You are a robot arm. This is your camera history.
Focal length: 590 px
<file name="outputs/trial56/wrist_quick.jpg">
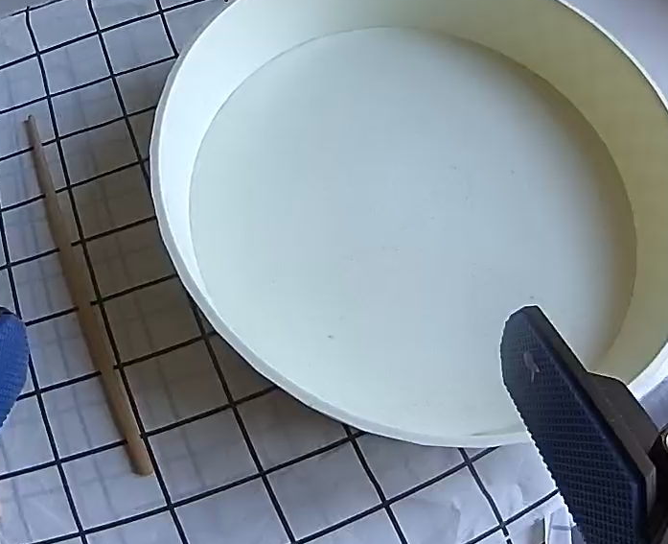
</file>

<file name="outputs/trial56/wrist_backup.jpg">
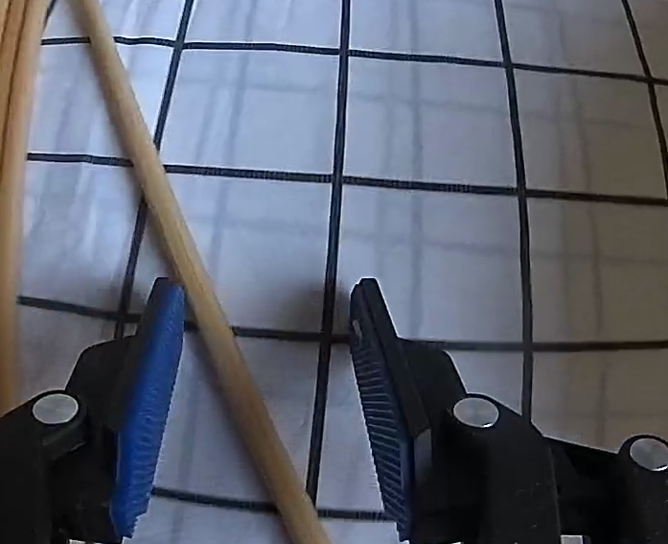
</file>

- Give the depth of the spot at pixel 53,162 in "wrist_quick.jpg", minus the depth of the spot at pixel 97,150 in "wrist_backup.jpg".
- 19.3 centimetres
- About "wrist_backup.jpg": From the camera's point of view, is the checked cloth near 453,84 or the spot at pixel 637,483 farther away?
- the checked cloth near 453,84
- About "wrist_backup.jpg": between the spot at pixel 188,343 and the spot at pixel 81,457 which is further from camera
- the spot at pixel 188,343
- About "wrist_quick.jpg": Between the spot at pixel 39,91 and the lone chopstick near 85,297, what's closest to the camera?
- the lone chopstick near 85,297
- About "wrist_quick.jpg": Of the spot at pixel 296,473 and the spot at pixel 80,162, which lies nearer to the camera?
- the spot at pixel 296,473
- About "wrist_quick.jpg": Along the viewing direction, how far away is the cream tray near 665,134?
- ~31.4 centimetres
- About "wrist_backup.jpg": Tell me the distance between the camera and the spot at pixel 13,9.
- ~15.1 centimetres
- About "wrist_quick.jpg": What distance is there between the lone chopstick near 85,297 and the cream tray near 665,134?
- ~35.2 centimetres
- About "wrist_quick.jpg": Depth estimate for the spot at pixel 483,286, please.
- ~30.5 centimetres
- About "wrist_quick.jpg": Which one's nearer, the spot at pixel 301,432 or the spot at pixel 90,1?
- the spot at pixel 301,432
